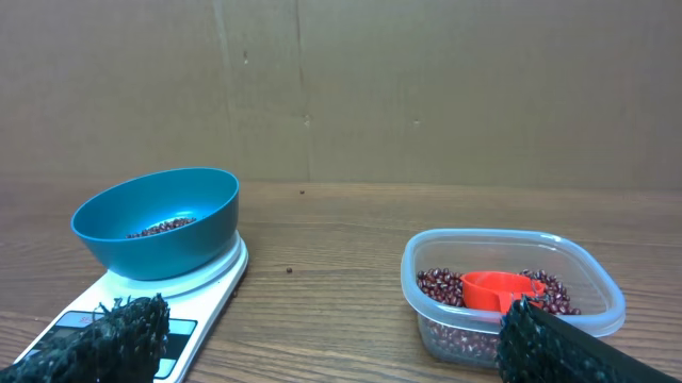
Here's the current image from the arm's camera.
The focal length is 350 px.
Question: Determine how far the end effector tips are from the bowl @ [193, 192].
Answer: 0.409 meters.

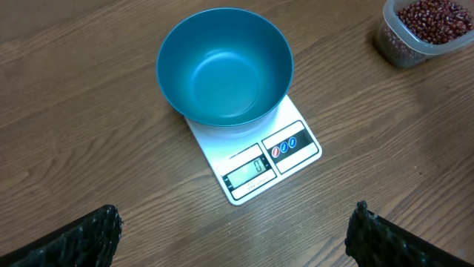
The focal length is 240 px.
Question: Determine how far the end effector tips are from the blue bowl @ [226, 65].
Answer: 0.298 meters.

